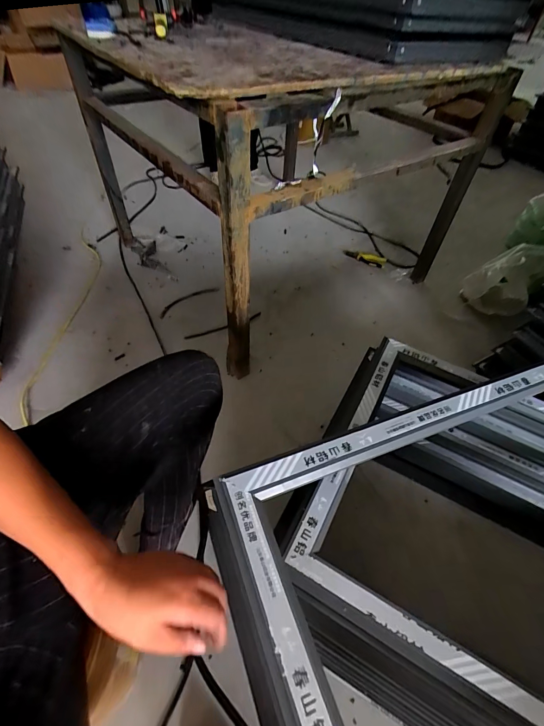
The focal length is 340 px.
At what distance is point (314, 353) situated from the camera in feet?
4.067

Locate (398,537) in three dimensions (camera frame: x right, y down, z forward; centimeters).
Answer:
(31.5, 43.6, 85.2)

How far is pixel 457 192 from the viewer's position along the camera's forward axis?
119.1 centimetres

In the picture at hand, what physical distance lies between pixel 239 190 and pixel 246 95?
15.3cm

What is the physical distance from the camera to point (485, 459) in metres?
0.769

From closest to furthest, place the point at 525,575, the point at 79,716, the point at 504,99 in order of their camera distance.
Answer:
the point at 79,716 → the point at 525,575 → the point at 504,99

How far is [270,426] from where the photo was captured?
105.7 cm

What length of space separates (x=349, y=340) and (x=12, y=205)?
149.8cm

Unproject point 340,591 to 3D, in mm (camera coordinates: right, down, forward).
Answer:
(86, 289, 432)

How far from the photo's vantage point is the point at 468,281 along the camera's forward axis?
1.291 m

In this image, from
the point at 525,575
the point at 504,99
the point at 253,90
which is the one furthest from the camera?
the point at 504,99

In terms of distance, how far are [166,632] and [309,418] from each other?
759mm

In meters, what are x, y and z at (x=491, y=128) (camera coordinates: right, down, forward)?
(0.657, -0.703, 1.022)

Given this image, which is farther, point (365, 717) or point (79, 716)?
point (365, 717)

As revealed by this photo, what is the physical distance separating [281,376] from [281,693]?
0.841m

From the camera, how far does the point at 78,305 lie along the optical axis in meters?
1.348

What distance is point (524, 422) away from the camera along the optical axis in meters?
0.658

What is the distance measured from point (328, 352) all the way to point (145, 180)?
4.335 ft

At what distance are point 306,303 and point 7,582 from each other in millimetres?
1183

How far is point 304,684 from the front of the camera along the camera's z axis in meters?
0.315

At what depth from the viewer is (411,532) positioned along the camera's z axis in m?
0.852

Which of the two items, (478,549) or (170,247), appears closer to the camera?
(478,549)

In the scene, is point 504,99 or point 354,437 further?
point 504,99
